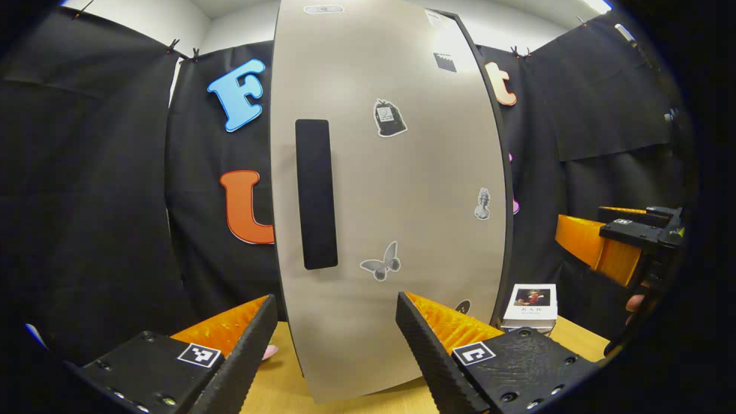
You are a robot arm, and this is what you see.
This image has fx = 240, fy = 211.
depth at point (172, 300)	608 millimetres
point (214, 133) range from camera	712 millimetres
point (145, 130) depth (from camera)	534 millimetres
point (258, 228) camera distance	718 millimetres
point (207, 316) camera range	720 millimetres
